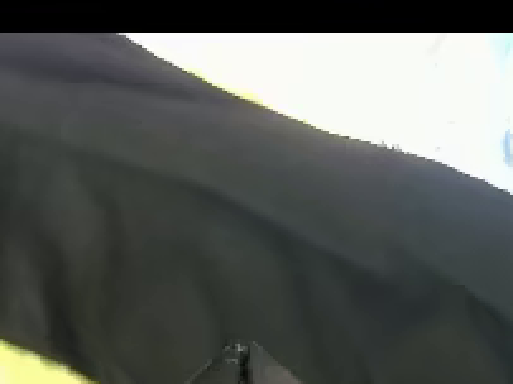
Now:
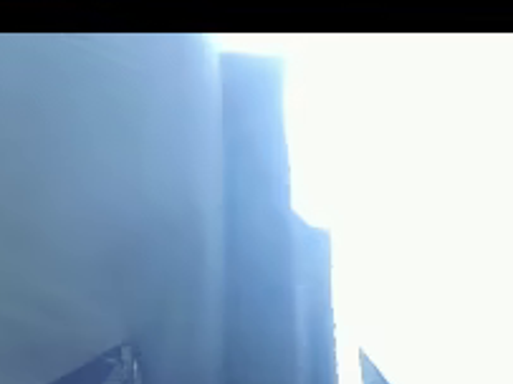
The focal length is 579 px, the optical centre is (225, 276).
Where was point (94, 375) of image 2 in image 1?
on the gripper
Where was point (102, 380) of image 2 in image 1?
on the gripper
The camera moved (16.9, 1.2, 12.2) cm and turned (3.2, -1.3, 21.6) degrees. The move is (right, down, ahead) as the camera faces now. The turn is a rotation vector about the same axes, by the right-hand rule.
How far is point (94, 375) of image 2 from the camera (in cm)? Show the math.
In image 1: it moves with the camera, so can't triangulate
Estimated depth ≈ 13.1 cm
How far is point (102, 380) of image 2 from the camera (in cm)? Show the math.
In image 1: it moves with the camera, so can't triangulate
Estimated depth ≈ 12.8 cm
